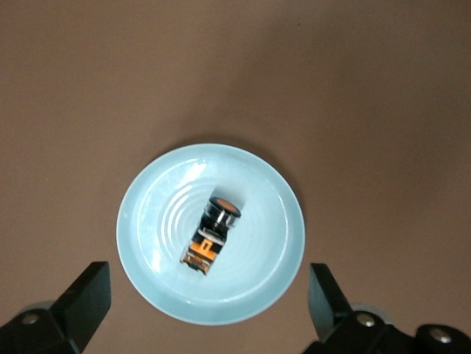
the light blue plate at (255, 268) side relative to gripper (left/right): right
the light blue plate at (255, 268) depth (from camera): 14 inches
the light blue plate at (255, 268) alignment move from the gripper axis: right: 1 inch, down: 3 inches
